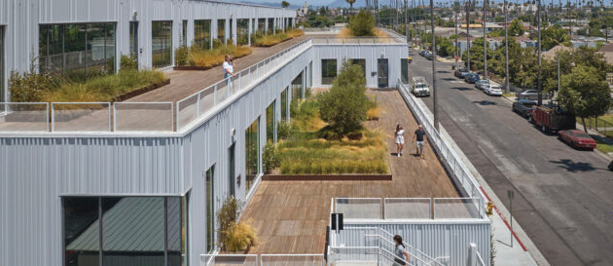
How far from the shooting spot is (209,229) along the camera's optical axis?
1612 cm

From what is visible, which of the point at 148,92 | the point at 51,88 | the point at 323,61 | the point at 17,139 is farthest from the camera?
the point at 323,61

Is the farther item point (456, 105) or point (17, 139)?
point (456, 105)

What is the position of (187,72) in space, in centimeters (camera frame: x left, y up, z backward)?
(521, 264, -3001)

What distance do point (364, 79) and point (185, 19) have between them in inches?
785

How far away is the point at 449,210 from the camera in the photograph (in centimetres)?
1883

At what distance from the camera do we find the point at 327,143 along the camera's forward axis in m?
32.0

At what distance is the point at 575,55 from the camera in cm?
7278

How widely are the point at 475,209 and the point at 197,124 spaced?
849 cm

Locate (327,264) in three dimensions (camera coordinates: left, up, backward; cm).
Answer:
(-46, -289, -1509)

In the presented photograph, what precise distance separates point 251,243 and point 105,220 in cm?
479

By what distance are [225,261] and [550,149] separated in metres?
35.7

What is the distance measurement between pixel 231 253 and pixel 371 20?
196 ft

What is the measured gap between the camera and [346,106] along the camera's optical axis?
34.1 metres

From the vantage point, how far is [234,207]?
17.9 metres

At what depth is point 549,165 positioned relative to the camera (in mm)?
41354

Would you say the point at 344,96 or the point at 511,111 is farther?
the point at 511,111

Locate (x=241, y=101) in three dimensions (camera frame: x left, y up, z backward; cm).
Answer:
(194, 94, -2062)

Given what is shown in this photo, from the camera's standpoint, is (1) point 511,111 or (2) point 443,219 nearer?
(2) point 443,219

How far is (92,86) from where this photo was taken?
1935 cm

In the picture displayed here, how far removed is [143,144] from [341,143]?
1984cm

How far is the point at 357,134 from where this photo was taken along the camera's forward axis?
34552mm

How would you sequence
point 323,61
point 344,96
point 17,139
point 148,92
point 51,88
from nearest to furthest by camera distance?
point 17,139, point 51,88, point 148,92, point 344,96, point 323,61
